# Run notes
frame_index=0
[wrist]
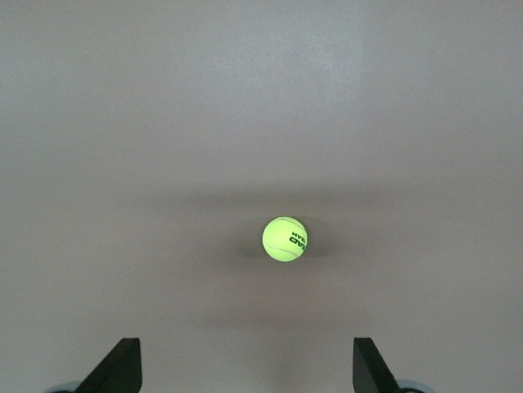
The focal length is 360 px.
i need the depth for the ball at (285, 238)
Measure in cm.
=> Estimated at 47.2 cm.
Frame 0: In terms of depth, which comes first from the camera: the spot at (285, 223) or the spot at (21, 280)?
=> I'd say the spot at (285, 223).
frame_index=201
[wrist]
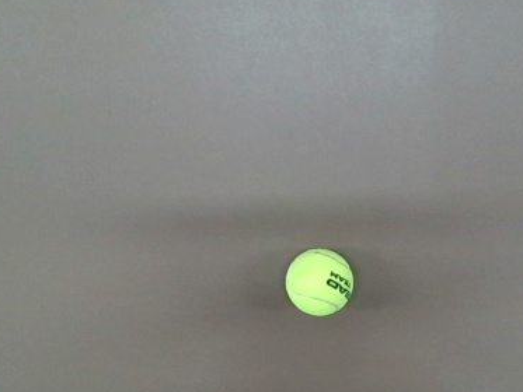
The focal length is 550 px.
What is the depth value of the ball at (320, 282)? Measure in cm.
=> Roughly 46.6 cm from the viewpoint.
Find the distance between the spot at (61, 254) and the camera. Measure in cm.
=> Approximately 55.0 cm.
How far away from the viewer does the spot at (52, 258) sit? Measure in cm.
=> Depth: 55.2 cm.
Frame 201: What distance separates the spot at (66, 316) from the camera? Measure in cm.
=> Approximately 56.5 cm.
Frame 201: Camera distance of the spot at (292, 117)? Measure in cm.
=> Estimated at 49.6 cm.
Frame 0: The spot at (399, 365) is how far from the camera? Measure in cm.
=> Looks like 57.1 cm.
